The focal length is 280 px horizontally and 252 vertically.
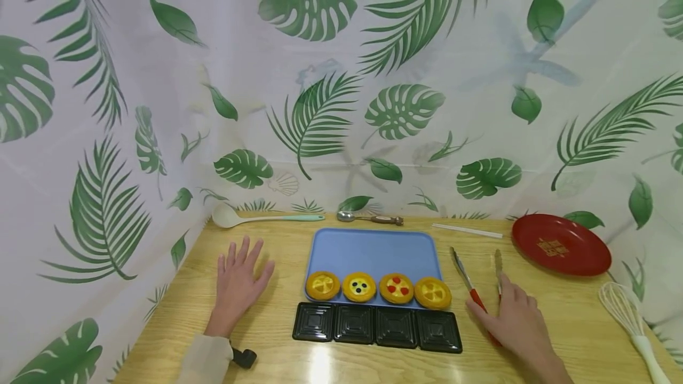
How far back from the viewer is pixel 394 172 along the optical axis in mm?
660

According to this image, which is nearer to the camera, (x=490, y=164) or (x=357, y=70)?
(x=357, y=70)

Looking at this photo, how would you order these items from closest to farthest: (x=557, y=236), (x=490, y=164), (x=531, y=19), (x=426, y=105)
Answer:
(x=531, y=19) < (x=426, y=105) < (x=490, y=164) < (x=557, y=236)

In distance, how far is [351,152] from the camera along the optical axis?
2.049 feet

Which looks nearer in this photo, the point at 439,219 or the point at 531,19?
the point at 531,19

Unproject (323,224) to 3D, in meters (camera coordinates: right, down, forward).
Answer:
(-0.025, 0.101, 0.770)

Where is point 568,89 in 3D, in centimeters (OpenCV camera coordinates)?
(41.4, -19.9, 48.4)

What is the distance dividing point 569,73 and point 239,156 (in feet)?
2.188

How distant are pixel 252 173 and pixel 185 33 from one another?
0.348 m

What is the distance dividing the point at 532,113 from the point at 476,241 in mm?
355

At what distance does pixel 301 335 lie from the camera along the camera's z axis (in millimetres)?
544

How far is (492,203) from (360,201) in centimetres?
34.2

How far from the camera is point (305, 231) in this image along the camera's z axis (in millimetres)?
752

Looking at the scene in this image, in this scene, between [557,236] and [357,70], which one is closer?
[357,70]

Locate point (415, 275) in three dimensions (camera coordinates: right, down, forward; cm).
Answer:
(18.6, 20.8, 62.0)

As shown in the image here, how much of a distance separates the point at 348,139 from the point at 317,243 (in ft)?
0.998

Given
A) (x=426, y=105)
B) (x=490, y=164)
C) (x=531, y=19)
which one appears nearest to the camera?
(x=531, y=19)

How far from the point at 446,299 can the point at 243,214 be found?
0.587 m

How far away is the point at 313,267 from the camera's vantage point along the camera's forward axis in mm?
654

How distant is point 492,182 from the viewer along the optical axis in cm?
65.7

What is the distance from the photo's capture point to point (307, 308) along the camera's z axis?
579mm

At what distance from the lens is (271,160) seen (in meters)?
0.674

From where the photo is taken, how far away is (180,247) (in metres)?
0.671
